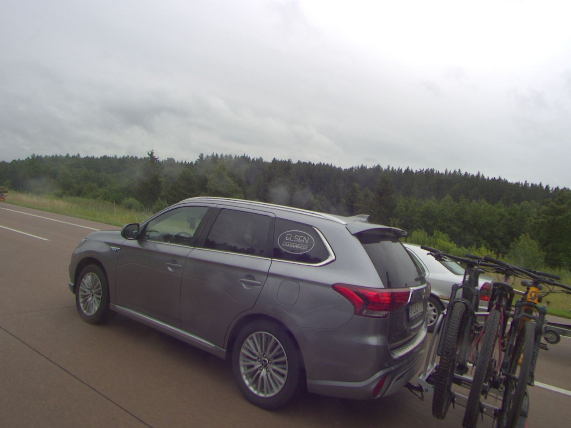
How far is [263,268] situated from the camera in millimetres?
3030

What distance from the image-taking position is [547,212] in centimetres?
3407

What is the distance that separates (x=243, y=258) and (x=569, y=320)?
220 inches

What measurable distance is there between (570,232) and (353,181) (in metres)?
43.5

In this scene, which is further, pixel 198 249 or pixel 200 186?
pixel 200 186

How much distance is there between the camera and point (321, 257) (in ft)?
8.88

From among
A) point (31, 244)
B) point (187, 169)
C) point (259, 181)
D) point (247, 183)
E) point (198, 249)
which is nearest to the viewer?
point (198, 249)

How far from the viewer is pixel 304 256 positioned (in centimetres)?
279

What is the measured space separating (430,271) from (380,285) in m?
0.36

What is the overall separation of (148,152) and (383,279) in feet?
257

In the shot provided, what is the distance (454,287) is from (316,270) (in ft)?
3.32

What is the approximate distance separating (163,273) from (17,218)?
1823cm

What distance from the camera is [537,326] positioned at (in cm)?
495

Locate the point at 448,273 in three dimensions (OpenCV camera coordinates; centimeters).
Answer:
(110, 38, 231)

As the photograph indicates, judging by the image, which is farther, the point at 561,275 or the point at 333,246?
the point at 561,275

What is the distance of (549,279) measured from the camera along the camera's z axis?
21.1 meters

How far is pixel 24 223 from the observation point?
1584cm

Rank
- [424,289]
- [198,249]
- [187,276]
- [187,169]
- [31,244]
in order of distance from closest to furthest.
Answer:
[424,289]
[187,276]
[198,249]
[31,244]
[187,169]

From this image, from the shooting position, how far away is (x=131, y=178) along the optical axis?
3113 inches

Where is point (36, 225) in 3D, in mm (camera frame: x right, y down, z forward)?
(-10436, 501, 15429)

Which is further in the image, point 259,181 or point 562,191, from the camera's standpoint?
point 259,181

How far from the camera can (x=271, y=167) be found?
68381 mm

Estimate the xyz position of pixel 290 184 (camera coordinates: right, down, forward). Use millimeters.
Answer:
(798, -4379, 55748)
